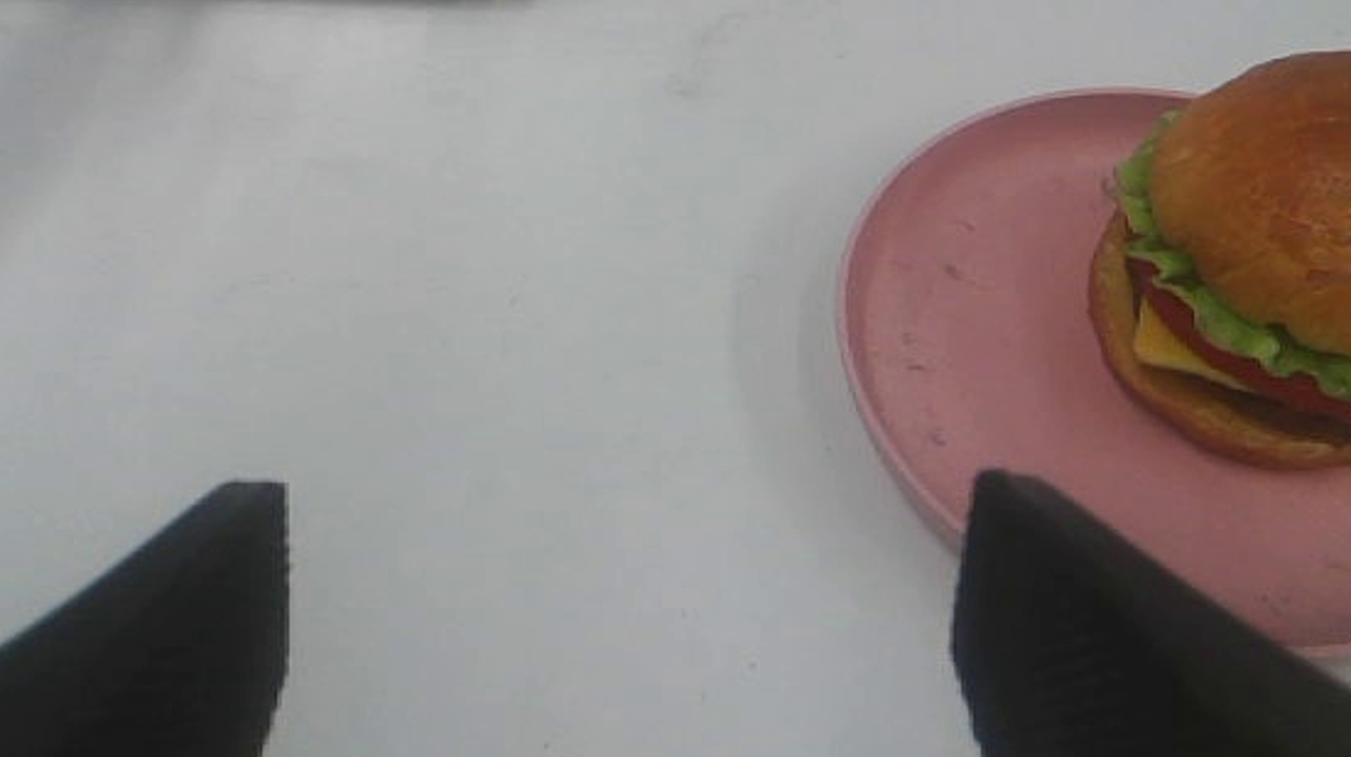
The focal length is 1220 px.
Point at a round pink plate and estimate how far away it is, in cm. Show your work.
Position in the image: (989, 317)
Edge pixels: (943, 135), (1246, 616)
Apparent size = sqrt((1246 - 943)^2 + (616 - 135)^2) = 568 px
Actual size: about 18.3 cm
Distance from the camera = focal length * actual size / apparent size = 1220 * 18.3 / 568 = 39.3 cm
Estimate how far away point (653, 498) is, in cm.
38.4
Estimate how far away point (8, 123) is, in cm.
50.1
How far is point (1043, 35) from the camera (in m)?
0.504
